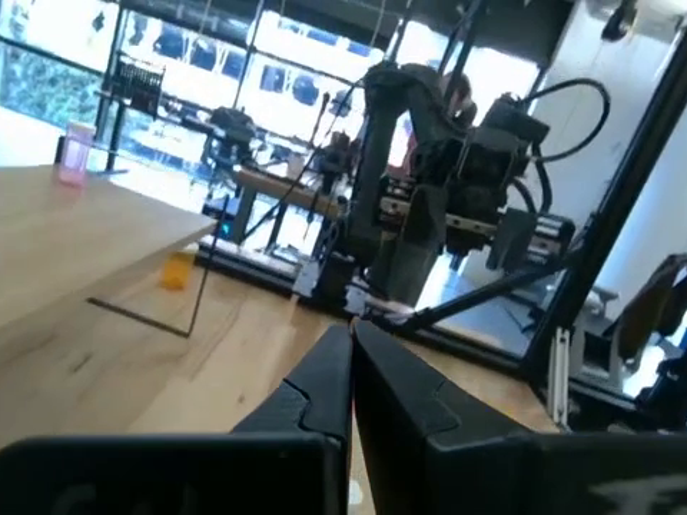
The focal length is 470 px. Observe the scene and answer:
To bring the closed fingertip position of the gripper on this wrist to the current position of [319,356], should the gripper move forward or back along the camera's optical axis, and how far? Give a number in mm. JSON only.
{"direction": "back", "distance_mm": 26}

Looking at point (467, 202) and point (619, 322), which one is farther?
point (619, 322)

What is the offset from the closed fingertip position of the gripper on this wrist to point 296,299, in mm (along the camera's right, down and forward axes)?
(-80, 50, 661)

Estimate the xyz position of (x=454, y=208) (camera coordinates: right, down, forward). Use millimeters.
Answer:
(105, -47, 456)

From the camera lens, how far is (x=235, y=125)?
3847mm

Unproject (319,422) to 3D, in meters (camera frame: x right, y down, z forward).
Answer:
(-0.003, 0.022, 0.061)

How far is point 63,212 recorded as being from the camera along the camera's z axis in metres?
0.358

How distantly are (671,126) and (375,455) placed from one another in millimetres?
786

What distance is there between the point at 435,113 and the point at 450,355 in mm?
393

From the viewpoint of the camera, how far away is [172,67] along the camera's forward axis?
12.413ft

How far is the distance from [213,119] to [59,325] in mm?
3693

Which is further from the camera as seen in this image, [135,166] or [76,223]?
[135,166]

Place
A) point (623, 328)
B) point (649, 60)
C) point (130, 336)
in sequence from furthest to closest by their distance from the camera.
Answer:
point (649, 60), point (623, 328), point (130, 336)

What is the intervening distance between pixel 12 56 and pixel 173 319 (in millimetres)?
4554

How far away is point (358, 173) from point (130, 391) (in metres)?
0.494

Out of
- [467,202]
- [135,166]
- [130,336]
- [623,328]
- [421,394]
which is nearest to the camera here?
[421,394]

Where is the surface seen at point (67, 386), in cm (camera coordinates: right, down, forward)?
(-24.2, 11.4, 38.7)

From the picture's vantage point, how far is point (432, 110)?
24.58 inches

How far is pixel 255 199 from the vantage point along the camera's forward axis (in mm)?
2094

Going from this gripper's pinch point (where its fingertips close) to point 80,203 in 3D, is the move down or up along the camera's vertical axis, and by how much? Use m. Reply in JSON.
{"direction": "up", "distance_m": 0.068}

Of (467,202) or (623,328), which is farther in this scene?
(623,328)

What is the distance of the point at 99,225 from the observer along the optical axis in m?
0.363

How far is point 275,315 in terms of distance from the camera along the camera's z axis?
689 millimetres

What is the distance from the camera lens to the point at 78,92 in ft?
12.641

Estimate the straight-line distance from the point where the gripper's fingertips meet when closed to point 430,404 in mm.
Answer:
44

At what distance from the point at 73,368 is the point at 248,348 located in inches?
8.11

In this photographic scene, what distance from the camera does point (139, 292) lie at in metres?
0.601
